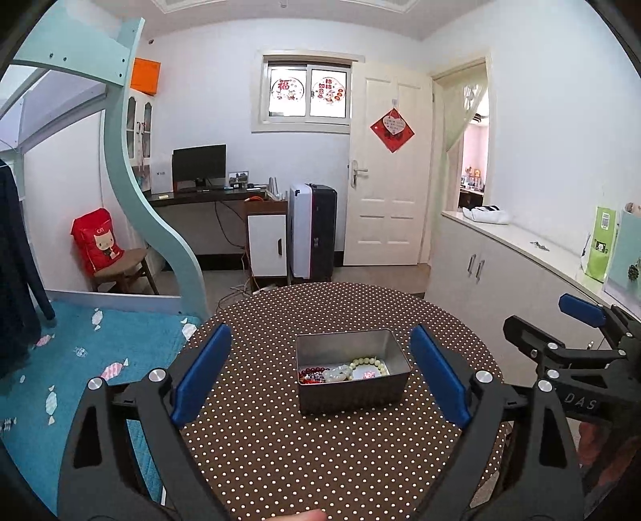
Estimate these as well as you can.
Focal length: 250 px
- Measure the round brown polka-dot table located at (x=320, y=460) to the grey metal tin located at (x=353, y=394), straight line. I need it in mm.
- Approximately 96 mm.
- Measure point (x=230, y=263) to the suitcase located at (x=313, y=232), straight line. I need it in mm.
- Approximately 974 mm.
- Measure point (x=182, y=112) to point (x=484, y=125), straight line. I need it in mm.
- Approximately 4988 mm.
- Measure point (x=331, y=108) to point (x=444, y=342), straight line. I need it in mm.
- Approximately 2333 mm.
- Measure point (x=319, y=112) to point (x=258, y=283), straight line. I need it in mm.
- Approximately 1692 mm.
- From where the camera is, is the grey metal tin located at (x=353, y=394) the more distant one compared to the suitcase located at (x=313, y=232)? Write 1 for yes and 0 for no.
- 0
